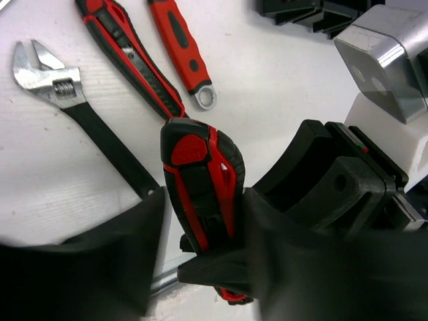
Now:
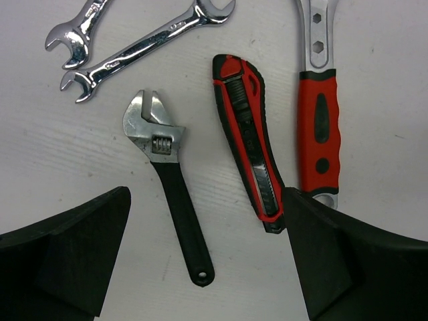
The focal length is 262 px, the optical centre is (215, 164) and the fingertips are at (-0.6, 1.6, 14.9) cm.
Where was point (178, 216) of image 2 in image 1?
[110, 151]
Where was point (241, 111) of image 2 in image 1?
[119, 37]
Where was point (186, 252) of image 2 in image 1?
[130, 178]
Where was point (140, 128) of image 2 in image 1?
[36, 77]
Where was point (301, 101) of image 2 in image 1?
[157, 20]
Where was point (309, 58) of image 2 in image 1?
out of view
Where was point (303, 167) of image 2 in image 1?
[182, 71]
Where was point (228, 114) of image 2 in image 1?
[110, 43]
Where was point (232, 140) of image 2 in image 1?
[122, 64]
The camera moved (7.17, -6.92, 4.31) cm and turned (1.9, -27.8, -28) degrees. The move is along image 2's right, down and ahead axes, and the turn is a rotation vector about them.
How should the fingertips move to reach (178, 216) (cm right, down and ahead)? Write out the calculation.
In image 1: (110, 151)
Lens distortion: small
With the camera's turn undone = (110, 151) rotated by (-1.9, 27.8, 28) degrees = (253, 145)
Disparity in x = 253 - 178 = 75 px
Pixels from centre = 253 - 215 = 38 px
Depth = (focal length * move right - pixels from centre * move ahead) / disparity = (262 * 7.17 - 38 * 4.31) / 75 = (1878.54 - 163.78) / 75 = 1714.76 / 75 = 22.9 cm
Right of the camera = (x - centre x) * depth / focal length = (178 - 215) * 22.9 / 262 = -3.2 cm
Down from the camera = (y - centre y) * depth / focal length = (216 - 164) * 22.9 / 262 = 4.5 cm
From the fingertips = (right, down, depth) - fingertips = (-3.2, 4.5, 22.9) - (-0.6, 1.6, 14.9) = (-2.6, 2.9, 8.0) cm
Would closing now pinch that exact spot? no
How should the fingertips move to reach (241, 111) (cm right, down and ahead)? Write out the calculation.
In image 1: (119, 37)
Lens distortion: small
With the camera's turn undone = (119, 37) rotated by (-1.9, 27.8, 28) degrees = (313, 48)
Disparity in x = 313 - 241 = 72 px
Pixels from centre = 313 - 215 = 98 px
Depth = (focal length * move right - pixels from centre * move ahead) / disparity = (262 * 7.17 - 98 * 4.31) / 72 = (1878.54 - 422.38) / 72 = 1456.16 / 72 = 20.2 cm
Right of the camera = (x - centre x) * depth / focal length = (241 - 215) * 20.2 / 262 = 2.0 cm
Down from the camera = (y - centre y) * depth / focal length = (111 - 164) * 20.2 / 262 = -4.1 cm
From the fingertips = (right, down, depth) - fingertips = (2.0, -4.1, 20.2) - (-0.6, 1.6, 14.9) = (2.6, -5.7, 5.3) cm
Would closing now pinch that exact spot? no
